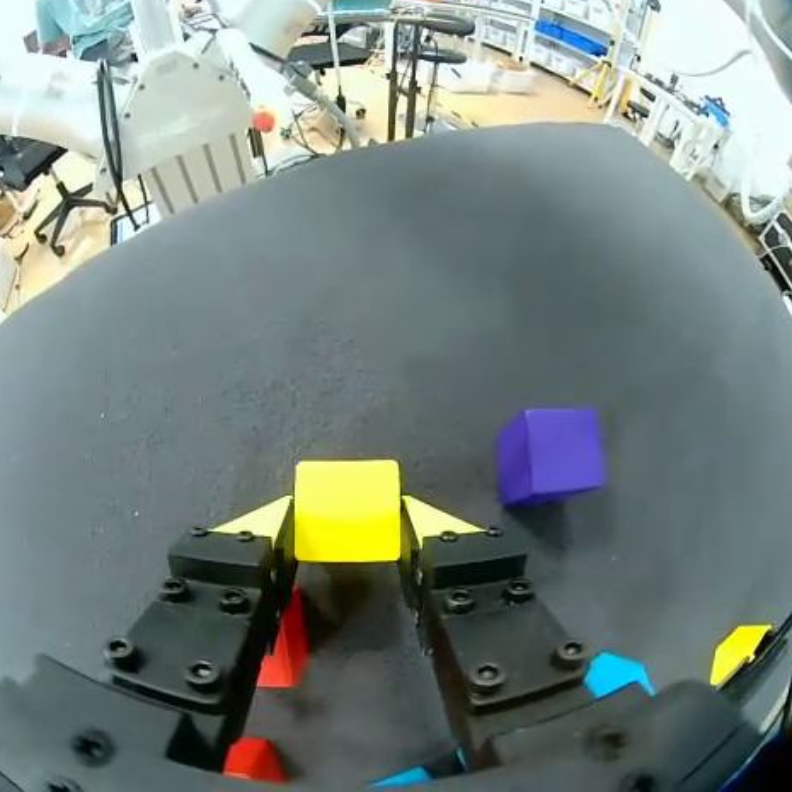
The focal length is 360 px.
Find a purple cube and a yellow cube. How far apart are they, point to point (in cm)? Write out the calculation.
Purple cube: at (549, 457), depth ≈ 10.4 cm
Yellow cube: at (346, 508), depth ≈ 9.5 cm
Offset in the image plane ≈ 6.6 cm
Depth offset = 10.4 - 9.5 = 0.9 cm
Total distance = √(offset in the image plane² + depth offset²) = √(6.6² + 0.9²) = 6.7 cm
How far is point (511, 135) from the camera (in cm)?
25.1
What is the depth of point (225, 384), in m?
0.148
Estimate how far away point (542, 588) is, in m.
0.109
